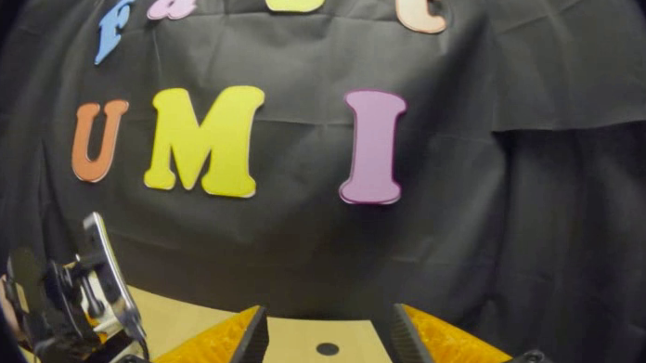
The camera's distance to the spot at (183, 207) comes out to 0.81 m.
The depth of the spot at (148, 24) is 0.82 m.
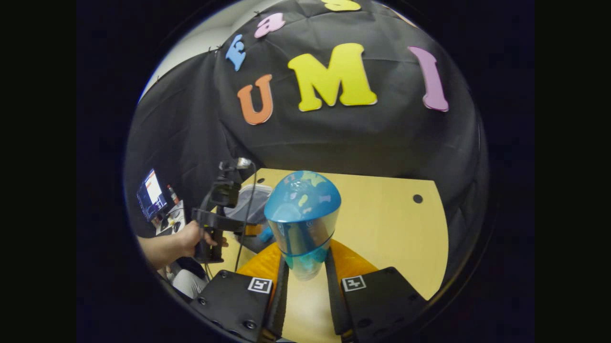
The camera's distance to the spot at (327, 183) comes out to 0.08 m.
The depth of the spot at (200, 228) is 0.26 m.
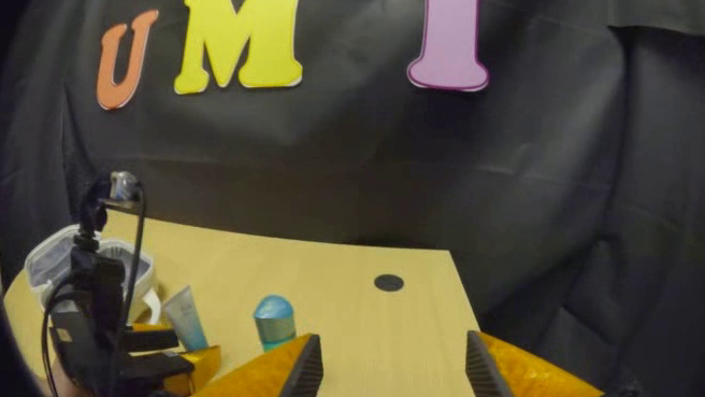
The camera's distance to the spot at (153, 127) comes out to 0.82 m.
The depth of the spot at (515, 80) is 0.69 m.
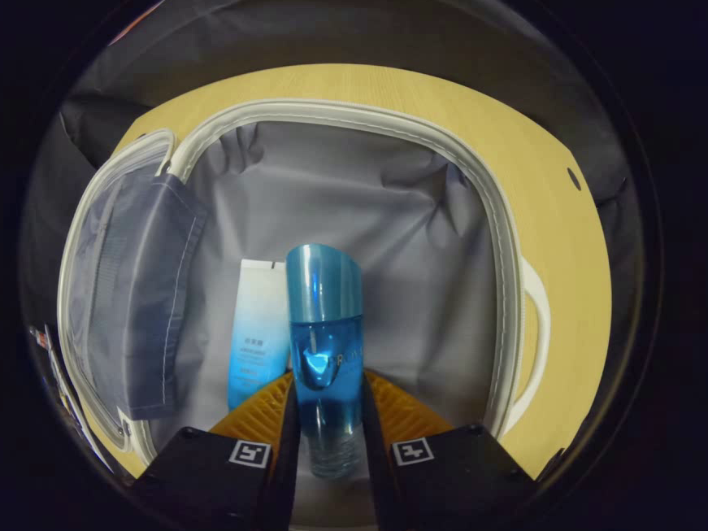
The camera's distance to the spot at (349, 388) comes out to 0.11 m.
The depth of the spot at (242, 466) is 0.05 m.
